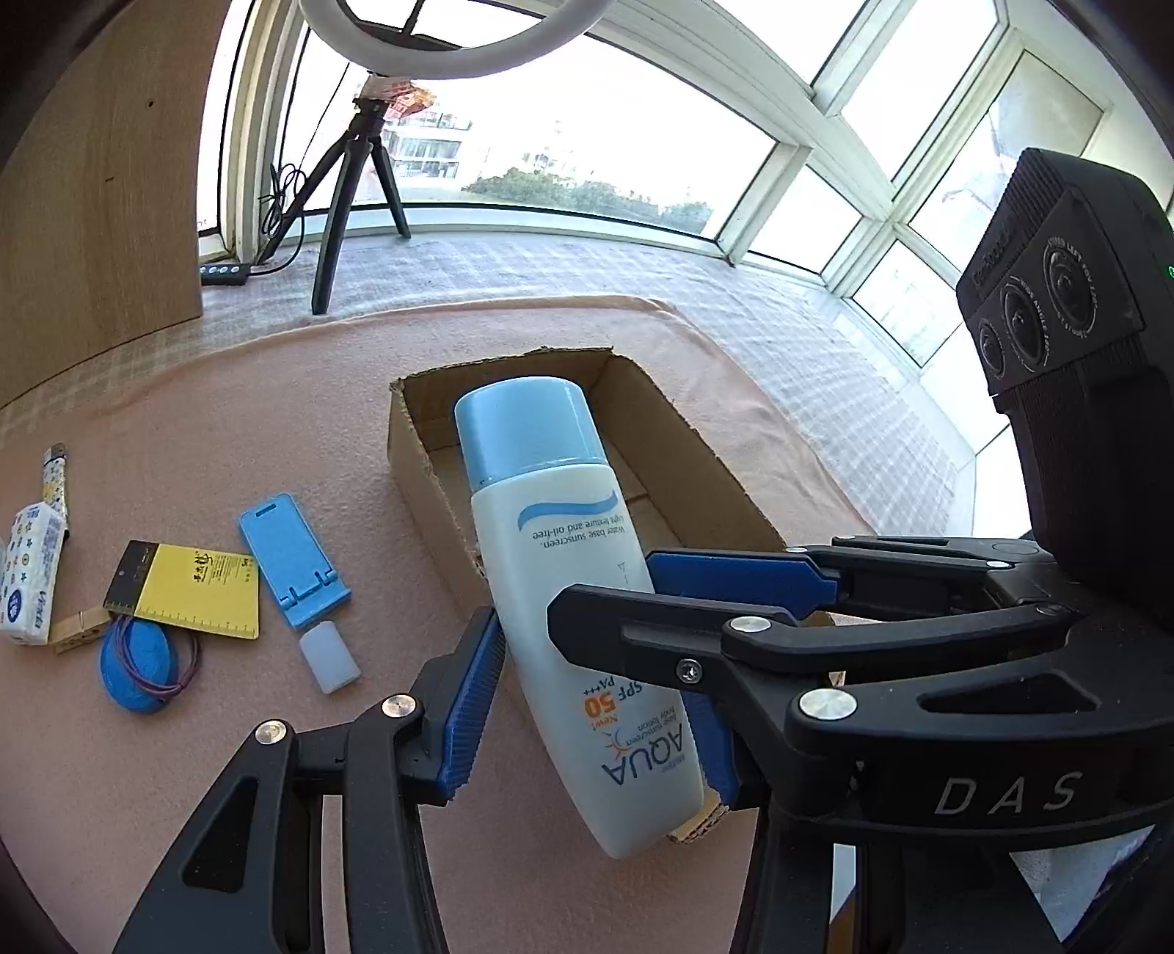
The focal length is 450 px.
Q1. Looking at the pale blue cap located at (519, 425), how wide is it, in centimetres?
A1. About 3.9 cm

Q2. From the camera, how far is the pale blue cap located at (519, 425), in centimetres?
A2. About 11.9 cm

